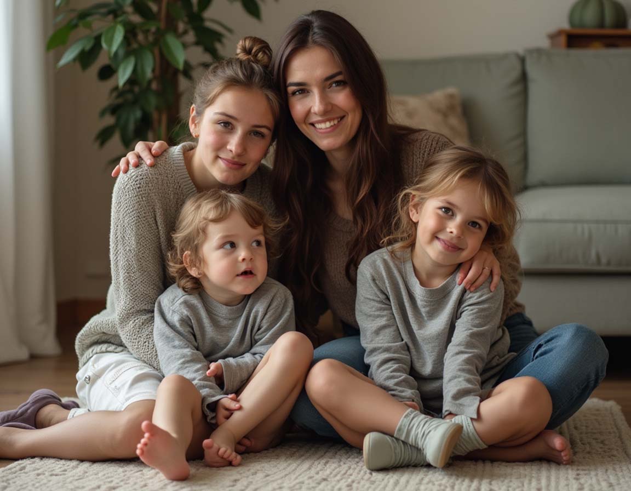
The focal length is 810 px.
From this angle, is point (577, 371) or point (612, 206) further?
point (612, 206)

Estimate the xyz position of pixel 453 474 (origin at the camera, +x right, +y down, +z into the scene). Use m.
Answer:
(0.24, 0.40, 1.42)

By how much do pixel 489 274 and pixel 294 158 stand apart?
1.71 ft

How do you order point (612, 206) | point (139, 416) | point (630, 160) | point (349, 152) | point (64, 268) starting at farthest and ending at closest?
point (64, 268)
point (630, 160)
point (612, 206)
point (349, 152)
point (139, 416)

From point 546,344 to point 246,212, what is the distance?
0.66 meters

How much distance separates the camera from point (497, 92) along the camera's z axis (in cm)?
310

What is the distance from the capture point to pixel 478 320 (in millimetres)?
1585

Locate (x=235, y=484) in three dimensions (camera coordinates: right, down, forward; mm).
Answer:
(-133, 399, 1354)

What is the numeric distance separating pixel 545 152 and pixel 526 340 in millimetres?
1386

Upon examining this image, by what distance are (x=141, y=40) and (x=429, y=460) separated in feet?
8.73

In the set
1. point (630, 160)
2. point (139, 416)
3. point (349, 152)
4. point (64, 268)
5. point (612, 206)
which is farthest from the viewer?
point (64, 268)

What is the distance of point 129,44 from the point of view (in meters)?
2.82

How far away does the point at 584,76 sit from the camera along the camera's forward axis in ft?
9.87

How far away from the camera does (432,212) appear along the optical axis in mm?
1617

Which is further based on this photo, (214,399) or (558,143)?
(558,143)

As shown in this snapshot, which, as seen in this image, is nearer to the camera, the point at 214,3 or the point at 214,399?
the point at 214,399

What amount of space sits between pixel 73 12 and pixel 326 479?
256cm

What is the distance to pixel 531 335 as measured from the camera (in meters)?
1.80

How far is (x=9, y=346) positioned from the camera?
2621mm

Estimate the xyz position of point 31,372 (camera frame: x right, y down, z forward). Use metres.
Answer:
(-0.87, 0.39, 2.48)

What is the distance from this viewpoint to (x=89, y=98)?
136 inches

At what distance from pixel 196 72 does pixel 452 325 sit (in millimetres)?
2282

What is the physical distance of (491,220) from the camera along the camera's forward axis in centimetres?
162
